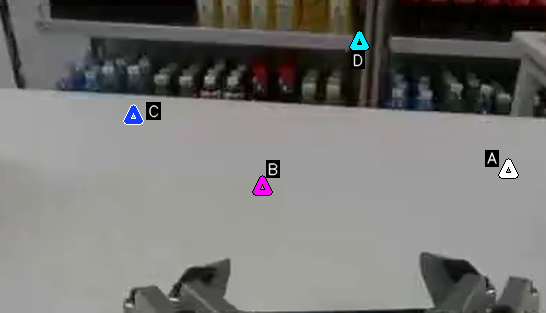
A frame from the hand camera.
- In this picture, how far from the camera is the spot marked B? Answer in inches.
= 17
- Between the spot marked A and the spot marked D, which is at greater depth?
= spot marked D
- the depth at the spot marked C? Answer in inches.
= 23
